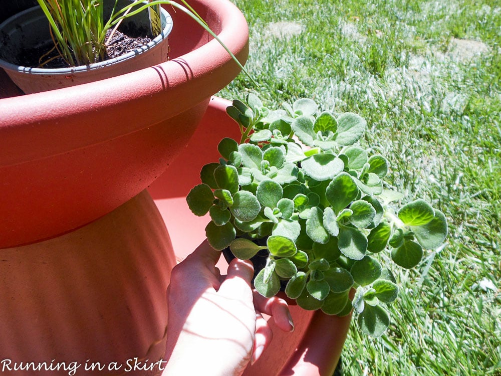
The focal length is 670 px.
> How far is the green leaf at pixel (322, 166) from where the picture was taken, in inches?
25.3
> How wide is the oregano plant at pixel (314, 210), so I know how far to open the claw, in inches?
8.6
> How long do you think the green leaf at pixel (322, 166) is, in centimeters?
4.0
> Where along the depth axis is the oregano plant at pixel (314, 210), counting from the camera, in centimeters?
62.9
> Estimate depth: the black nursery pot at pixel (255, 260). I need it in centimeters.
71.4
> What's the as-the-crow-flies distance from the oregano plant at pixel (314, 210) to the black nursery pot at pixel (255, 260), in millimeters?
115
